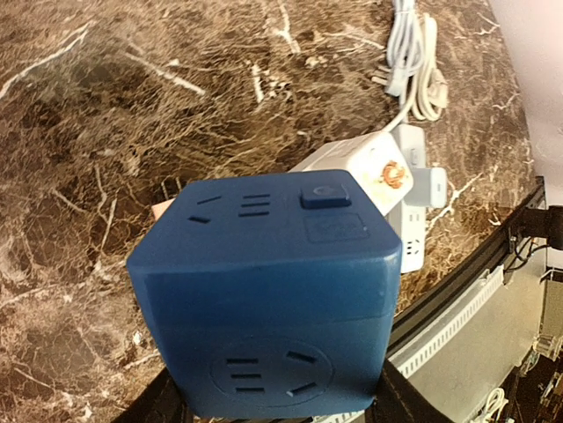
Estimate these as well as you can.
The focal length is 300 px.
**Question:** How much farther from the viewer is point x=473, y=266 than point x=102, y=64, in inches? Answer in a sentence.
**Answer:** Measured from the camera, point x=473, y=266 sits behind point x=102, y=64 by 8.8 inches.

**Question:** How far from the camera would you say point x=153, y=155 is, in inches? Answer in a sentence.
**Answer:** The distance between the camera and point x=153, y=155 comes out to 9.5 inches.

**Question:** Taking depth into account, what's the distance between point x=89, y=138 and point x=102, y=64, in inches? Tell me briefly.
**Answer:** Straight-line distance, point x=89, y=138 to point x=102, y=64: 2.7 inches.

